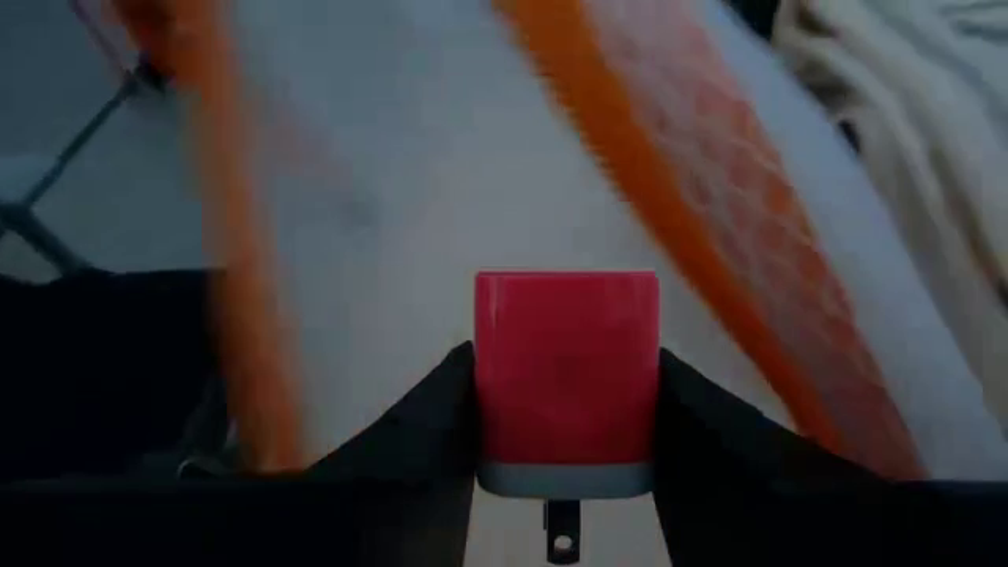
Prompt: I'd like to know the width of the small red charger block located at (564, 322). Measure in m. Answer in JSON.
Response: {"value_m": 0.031}

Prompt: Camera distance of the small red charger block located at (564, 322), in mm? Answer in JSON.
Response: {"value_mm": 88}

